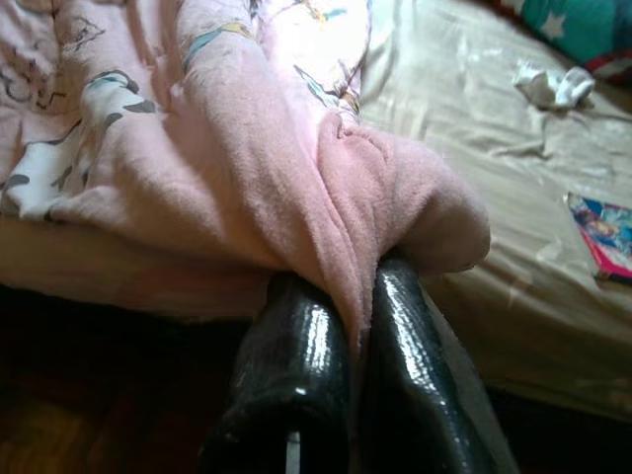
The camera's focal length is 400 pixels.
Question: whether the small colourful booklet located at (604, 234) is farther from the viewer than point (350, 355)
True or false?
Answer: True

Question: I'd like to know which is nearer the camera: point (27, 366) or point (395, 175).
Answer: Point (395, 175)

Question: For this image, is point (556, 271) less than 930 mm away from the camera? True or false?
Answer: True

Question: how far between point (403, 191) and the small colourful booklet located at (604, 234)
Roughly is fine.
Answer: Approx. 716 mm

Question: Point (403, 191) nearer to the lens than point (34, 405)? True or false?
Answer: True

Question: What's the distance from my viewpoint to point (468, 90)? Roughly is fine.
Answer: Approx. 838 mm

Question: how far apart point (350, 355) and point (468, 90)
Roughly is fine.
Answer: Approx. 902 mm

